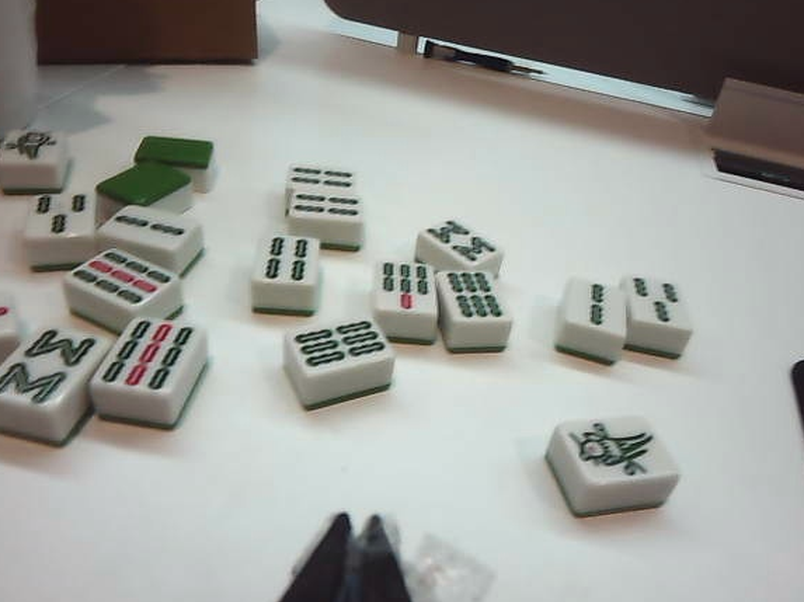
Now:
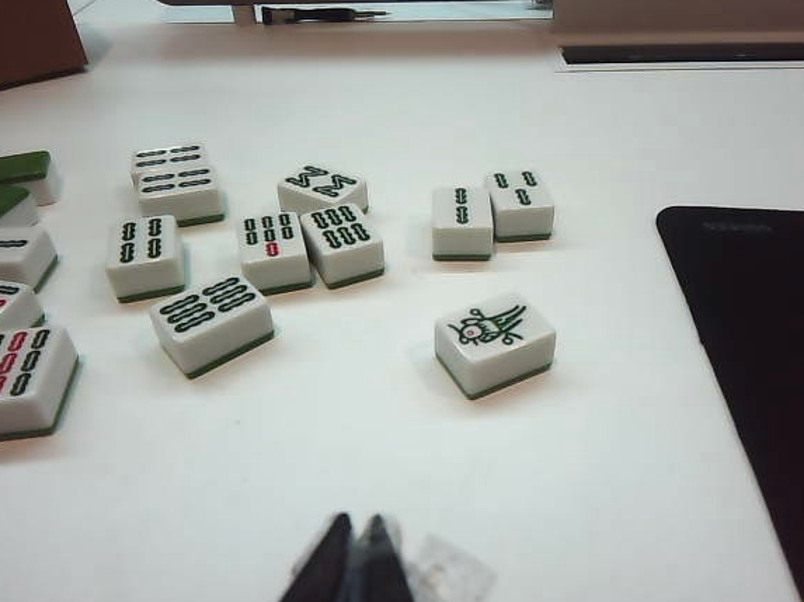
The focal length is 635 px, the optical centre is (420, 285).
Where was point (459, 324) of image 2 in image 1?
[581, 437]
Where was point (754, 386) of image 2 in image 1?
out of view
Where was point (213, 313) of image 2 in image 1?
[344, 354]
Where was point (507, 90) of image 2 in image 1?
[652, 184]
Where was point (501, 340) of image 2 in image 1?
[623, 467]
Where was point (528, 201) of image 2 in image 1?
[666, 317]
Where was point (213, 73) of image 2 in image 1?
[370, 96]
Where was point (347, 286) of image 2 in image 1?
[465, 354]
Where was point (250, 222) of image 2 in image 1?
[389, 266]
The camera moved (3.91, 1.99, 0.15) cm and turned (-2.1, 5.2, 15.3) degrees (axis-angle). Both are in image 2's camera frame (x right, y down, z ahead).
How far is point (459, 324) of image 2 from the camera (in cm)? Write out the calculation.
Same point in image 1: (581, 437)
Lens distortion: small
With the camera's turn undone = (581, 437) rotated by (2.1, -5.2, -15.3) degrees = (551, 371)
Parallax in x = 551 − 459 = 92 px
Pixels from centre = 551 − 420 = 131 px
Depth = (focal length × move right − pixels from centre × move ahead) ÷ parallax = (635 × 3.91 − 131 × 0.15) ÷ 92 = (2482.85 − 19.65) ÷ 92 = 2463.2 ÷ 92 = 26.8 cm
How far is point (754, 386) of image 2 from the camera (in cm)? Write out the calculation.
Same point in image 1: out of view, so can't triangulate
Estimated depth ≈ 26.9 cm
